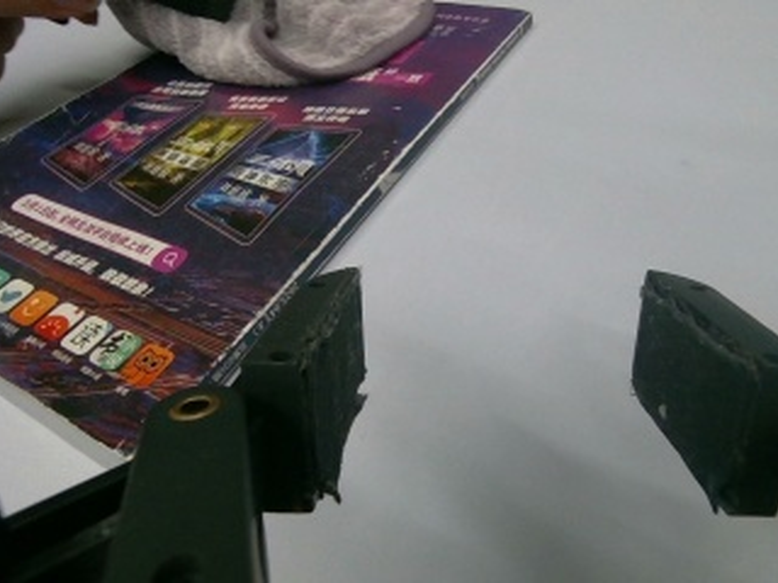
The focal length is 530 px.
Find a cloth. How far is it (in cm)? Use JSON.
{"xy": [273, 42], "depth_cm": 26.2}
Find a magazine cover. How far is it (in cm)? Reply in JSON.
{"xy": [139, 224], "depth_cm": 19.4}
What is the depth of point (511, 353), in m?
0.14
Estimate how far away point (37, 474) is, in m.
0.14
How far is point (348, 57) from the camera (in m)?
0.25
